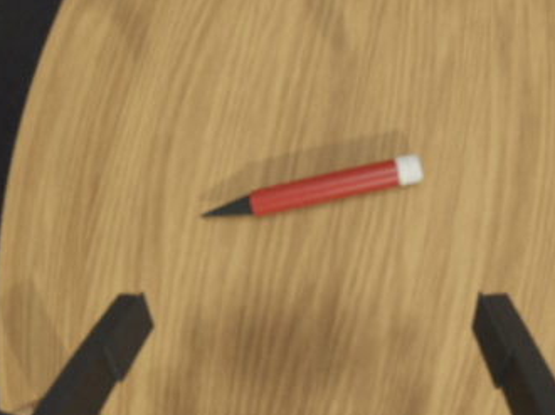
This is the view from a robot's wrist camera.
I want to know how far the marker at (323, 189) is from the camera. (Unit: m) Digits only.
0.172
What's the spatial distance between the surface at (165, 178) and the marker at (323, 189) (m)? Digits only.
0.085
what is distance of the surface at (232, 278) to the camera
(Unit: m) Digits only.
0.192
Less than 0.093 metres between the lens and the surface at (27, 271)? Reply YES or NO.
NO
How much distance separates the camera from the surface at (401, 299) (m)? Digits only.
0.174
